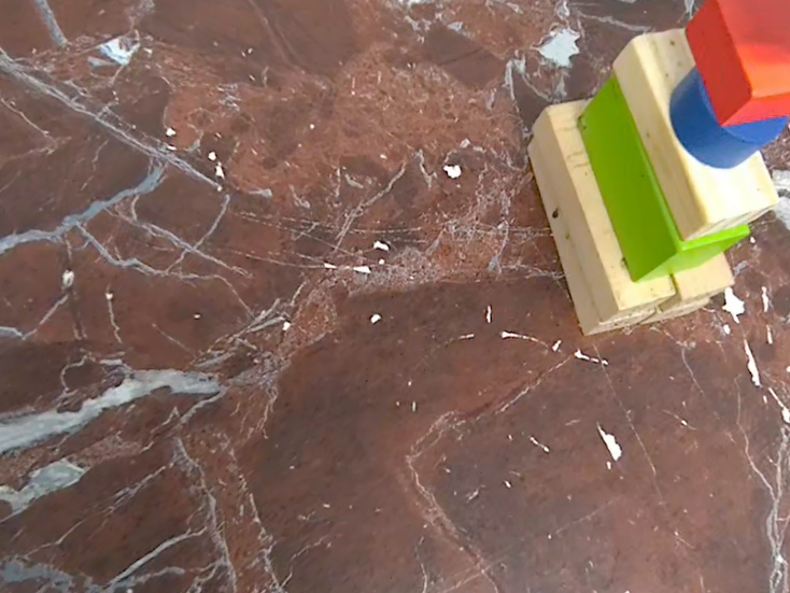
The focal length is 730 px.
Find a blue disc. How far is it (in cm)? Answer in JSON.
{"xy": [719, 133], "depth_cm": 20.8}
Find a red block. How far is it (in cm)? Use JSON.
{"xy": [757, 55], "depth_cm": 19.3}
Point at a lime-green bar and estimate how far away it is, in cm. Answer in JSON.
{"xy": [635, 182], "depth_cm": 24.0}
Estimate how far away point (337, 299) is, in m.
0.253
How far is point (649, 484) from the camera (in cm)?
27.0
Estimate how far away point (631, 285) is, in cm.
25.4
